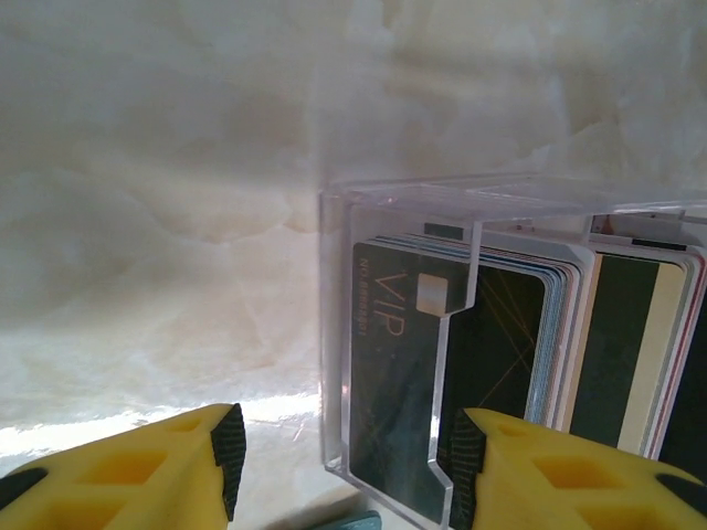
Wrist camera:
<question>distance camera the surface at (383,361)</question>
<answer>~0.125 m.</answer>
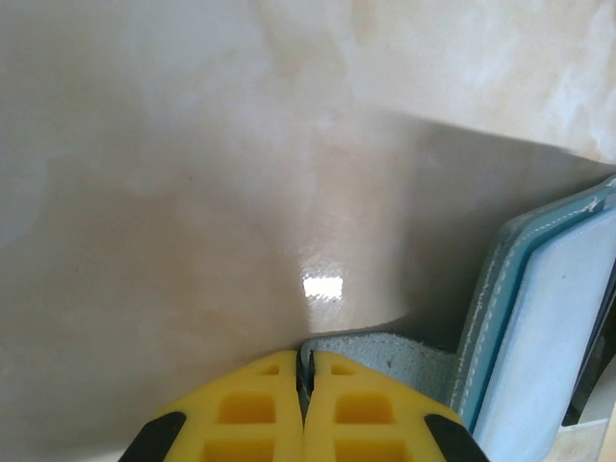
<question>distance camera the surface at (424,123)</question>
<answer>~0.084 m.</answer>
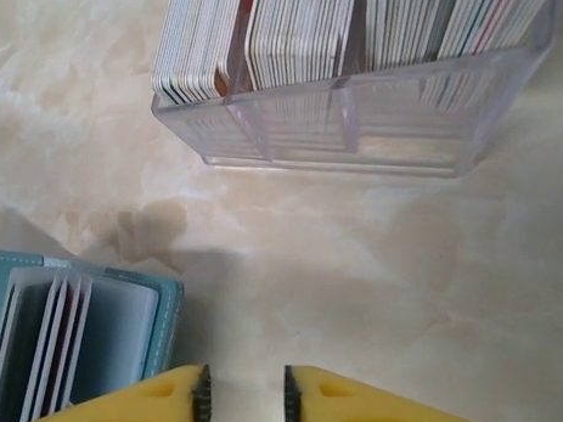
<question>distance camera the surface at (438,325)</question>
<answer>~0.129 m.</answer>
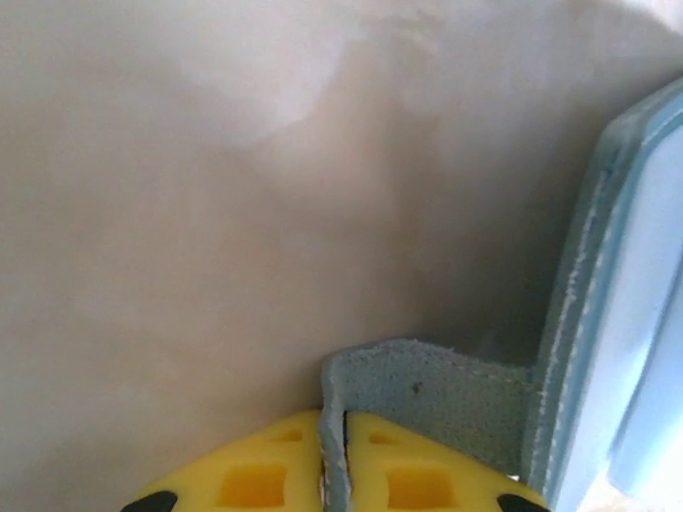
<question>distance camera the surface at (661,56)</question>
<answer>~0.096 m.</answer>
